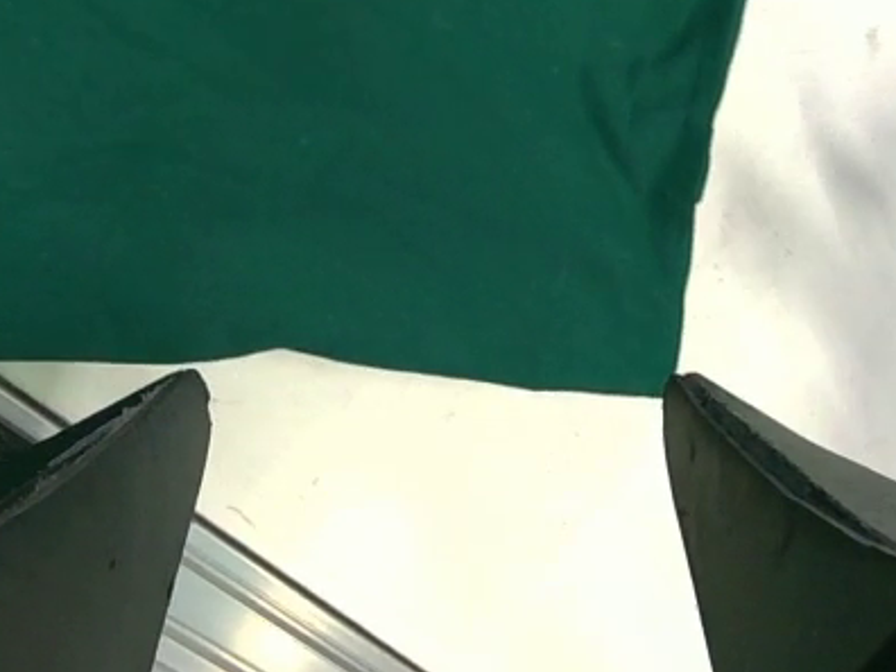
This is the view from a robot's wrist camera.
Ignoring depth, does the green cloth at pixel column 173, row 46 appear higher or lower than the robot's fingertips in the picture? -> higher
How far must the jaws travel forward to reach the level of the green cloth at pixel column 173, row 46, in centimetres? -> 14.9
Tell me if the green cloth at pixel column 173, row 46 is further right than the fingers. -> nope
